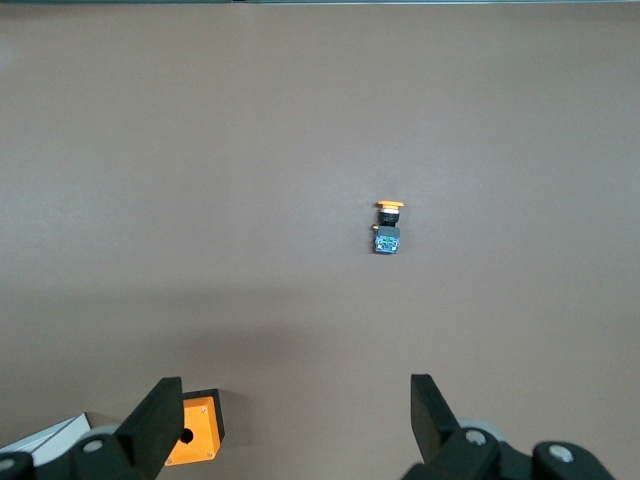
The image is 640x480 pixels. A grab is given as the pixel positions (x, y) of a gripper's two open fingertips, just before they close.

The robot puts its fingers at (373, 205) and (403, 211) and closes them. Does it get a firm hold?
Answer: Yes

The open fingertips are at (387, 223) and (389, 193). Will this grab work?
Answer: No

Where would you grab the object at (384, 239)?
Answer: [[368, 225], [403, 228]]

